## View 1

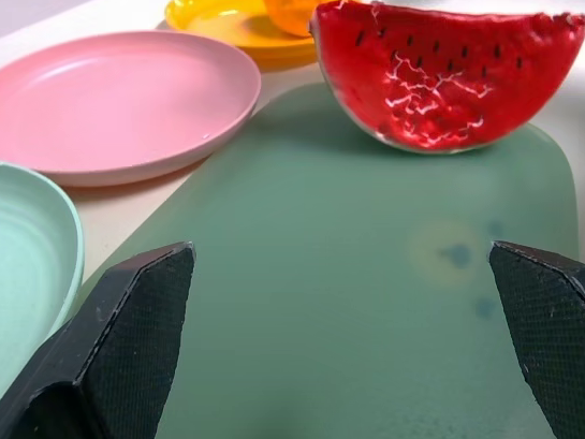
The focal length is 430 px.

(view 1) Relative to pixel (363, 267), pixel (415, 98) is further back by 1.9 in.
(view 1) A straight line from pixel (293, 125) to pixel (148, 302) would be 9.5 in long.
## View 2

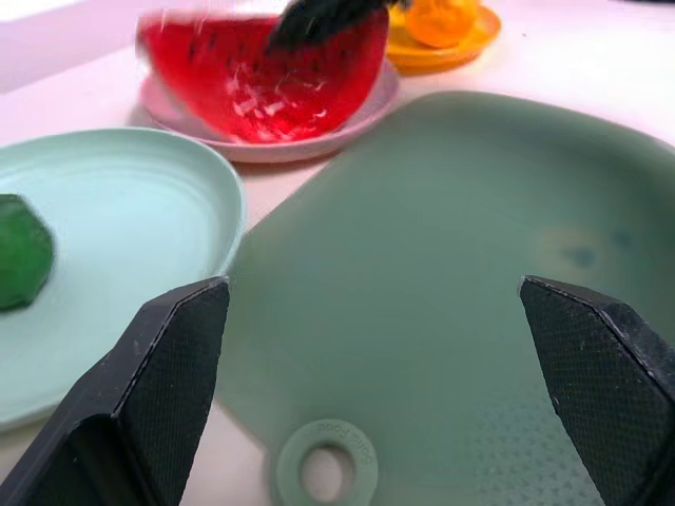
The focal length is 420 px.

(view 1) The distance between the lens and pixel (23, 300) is 7.6 in.
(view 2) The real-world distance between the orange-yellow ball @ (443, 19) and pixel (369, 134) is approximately 6.8 in.
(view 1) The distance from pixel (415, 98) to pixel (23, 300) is 9.3 in.
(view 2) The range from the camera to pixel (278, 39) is 10.7 in.
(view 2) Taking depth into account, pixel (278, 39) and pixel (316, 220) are 5.2 in apart.
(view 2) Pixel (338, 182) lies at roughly 9.9 in from the camera.
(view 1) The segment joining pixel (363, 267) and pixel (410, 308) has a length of 1.2 in.
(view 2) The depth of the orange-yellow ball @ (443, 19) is 14.6 in.
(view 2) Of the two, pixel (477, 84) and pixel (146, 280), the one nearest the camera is pixel (146, 280).
